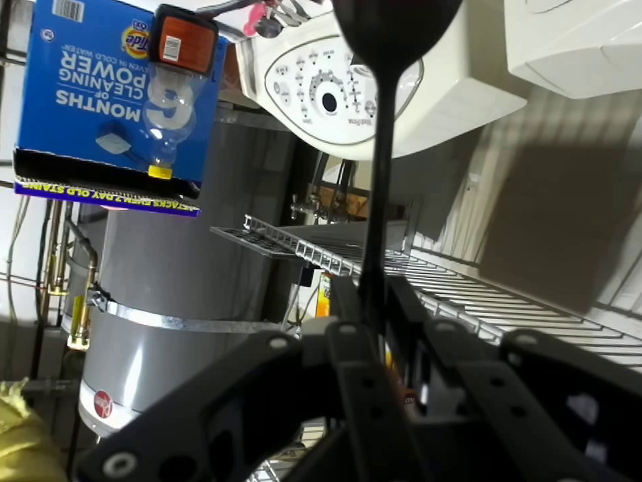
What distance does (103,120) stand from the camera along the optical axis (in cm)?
75.0

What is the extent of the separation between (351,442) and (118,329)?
1.308 meters

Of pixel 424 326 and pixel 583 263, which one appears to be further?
pixel 583 263

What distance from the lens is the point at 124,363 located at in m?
1.253

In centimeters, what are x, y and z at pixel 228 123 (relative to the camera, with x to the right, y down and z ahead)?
(-23.8, -30.1, 124.4)

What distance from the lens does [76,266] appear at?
1.698 m

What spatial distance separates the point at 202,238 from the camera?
49.24 inches

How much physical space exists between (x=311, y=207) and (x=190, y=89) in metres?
0.448

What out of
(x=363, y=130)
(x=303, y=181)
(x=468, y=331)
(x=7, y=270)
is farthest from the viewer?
(x=7, y=270)

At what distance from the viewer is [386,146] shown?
0.541ft

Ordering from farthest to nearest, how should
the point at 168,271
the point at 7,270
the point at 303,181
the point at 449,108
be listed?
the point at 7,270 → the point at 303,181 → the point at 168,271 → the point at 449,108

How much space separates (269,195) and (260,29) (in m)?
0.759

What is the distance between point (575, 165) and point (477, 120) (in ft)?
0.942

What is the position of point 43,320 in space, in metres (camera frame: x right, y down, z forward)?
(-1.227, 0.352, 2.084)

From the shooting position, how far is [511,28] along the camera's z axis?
0.405m

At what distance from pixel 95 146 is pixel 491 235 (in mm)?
674

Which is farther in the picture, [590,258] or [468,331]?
[590,258]

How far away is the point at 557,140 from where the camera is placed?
75.9cm

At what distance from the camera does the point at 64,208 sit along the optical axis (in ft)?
6.327

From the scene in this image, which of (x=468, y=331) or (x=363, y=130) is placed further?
(x=363, y=130)

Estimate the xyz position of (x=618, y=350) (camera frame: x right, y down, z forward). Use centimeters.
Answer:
(36.1, 13.4, 62.7)

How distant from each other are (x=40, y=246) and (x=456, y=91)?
2080mm

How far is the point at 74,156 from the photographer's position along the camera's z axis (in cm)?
73.7
